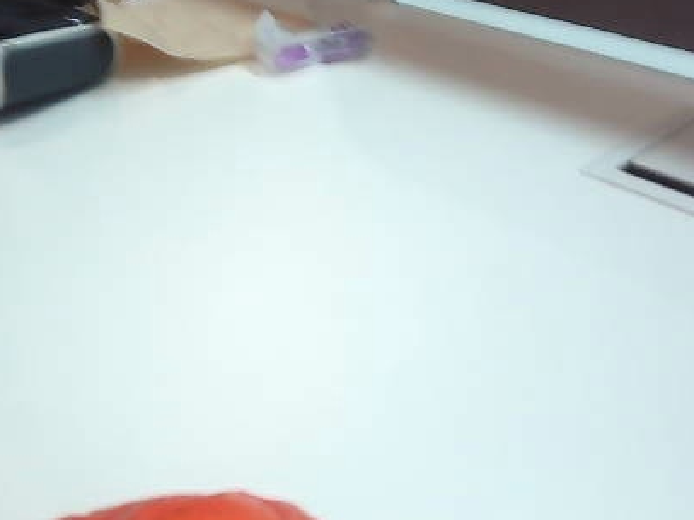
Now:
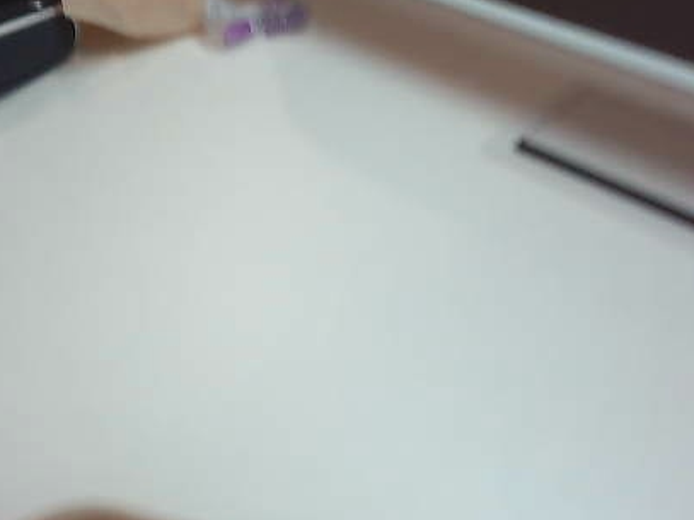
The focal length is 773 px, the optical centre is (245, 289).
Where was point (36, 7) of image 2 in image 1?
[74, 22]
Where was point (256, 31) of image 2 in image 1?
[313, 56]
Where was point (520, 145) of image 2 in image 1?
[625, 169]
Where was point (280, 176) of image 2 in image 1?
[338, 194]
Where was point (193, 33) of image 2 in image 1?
[243, 60]
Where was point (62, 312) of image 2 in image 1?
[65, 330]
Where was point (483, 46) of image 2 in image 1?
[571, 75]
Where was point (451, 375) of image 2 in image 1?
[569, 424]
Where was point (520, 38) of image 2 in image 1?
[614, 67]
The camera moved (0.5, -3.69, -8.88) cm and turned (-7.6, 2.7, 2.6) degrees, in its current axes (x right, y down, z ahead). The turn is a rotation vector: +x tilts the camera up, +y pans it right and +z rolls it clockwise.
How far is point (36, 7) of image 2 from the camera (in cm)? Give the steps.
In image 1: (74, 22)
Lens distortion: small
Corrected for the turn = (74, 22) rotated by (7.6, -2.7, -2.6) degrees = (9, -94)
Shift in y = -94 - 7 = -101 px
Pixels from centre = -94 - 289 = -383 px
Depth = (focal length · move down - pixels from centre · move ahead) / shift = (773 · (-3.69) - (-383) · (-8.88)) / (-101) = (-2852.37 - 3401.04) / (-101) = -6253.41 / (-101) = 61.9 cm
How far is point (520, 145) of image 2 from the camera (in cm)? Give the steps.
In image 1: (625, 169)
Lens distortion: small
Corrected for the turn = (625, 169) rotated by (7.6, -2.7, -2.6) degrees = (584, 48)
Shift in y = 48 - 145 = -97 px
Pixels from centre = 48 - 289 = -241 px
Depth = (focal length · move down - pixels from centre · move ahead) / shift = (773 · (-3.69) - (-241) · (-8.88)) / (-97) = (-2852.37 - 2140.08) / (-97) = -4992.45 / (-97) = 51.5 cm
